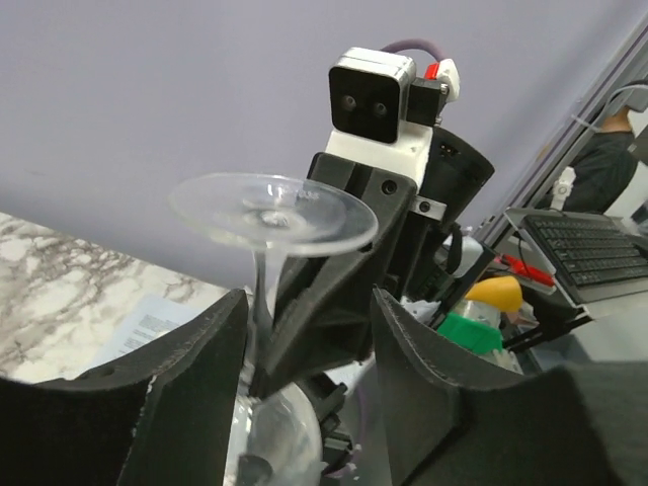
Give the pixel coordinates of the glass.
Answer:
(271, 212)

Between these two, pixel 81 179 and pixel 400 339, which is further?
pixel 81 179

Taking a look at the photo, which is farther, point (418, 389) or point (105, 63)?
point (105, 63)

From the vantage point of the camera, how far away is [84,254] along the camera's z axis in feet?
2.238

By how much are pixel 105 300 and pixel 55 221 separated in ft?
0.681

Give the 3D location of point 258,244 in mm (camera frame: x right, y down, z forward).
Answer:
(-20, -1, 114)

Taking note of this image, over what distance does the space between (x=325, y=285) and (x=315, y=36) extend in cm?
48.2

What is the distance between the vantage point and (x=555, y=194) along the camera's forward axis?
666mm

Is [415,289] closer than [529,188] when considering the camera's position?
Yes

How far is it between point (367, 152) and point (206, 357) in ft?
0.504

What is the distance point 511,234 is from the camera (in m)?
0.701

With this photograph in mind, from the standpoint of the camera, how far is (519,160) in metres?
0.639

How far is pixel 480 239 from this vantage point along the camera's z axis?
0.719 meters

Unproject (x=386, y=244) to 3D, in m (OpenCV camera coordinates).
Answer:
(0.029, -0.002, 0.194)

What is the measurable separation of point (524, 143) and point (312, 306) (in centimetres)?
58.7

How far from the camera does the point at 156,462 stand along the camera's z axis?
0.067m

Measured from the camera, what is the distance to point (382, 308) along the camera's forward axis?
12.3 centimetres

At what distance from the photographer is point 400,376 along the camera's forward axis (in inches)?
3.38
